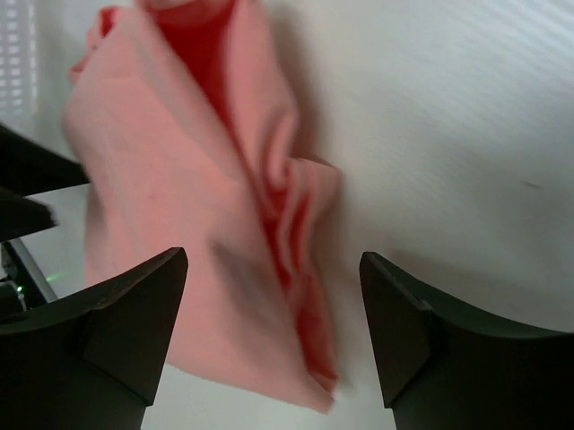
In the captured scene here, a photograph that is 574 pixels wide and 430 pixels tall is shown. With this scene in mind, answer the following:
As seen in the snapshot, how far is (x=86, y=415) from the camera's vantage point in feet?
0.26

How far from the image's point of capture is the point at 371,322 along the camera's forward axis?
129 millimetres

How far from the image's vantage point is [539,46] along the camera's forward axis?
118 mm

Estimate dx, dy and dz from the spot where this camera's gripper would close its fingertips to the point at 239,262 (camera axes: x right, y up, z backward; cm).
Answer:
(-1.7, -0.4, -2.1)

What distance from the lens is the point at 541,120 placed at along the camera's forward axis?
123 millimetres

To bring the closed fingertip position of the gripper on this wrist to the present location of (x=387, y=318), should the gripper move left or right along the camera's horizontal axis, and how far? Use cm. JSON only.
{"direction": "right", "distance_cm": 3.7}

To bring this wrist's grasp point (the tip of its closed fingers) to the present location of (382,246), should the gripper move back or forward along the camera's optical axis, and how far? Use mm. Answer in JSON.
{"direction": "forward", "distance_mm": 23}

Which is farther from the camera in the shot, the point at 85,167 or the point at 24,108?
the point at 24,108

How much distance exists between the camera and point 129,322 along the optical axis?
9.6cm

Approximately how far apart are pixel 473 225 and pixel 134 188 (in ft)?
0.62

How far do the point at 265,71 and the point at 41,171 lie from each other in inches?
9.63

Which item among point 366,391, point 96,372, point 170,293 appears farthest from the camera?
point 366,391

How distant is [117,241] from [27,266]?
1.435ft

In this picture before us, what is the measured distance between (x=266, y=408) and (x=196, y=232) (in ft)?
0.53

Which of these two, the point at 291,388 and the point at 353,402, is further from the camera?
the point at 353,402

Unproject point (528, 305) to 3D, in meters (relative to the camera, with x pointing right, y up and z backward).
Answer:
(0.097, -0.034, -0.139)

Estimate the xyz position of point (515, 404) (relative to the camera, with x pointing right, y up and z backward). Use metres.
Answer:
(0.036, -0.029, -0.054)

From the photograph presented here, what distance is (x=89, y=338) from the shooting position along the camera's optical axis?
0.08 m

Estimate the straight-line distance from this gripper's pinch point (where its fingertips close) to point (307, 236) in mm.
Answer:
29

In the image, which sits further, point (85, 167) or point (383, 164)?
point (85, 167)

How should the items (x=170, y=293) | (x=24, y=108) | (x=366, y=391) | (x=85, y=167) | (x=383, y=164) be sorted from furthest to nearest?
(x=24, y=108), (x=85, y=167), (x=366, y=391), (x=383, y=164), (x=170, y=293)

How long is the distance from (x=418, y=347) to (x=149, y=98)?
17.2 cm

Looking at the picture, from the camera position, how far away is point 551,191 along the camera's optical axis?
0.412 ft

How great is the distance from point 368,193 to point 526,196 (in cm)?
6.4

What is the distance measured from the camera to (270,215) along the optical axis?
16.5 cm

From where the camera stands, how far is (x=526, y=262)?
13.6 centimetres

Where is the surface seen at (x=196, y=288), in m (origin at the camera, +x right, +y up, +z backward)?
(-0.049, -0.037, -0.191)
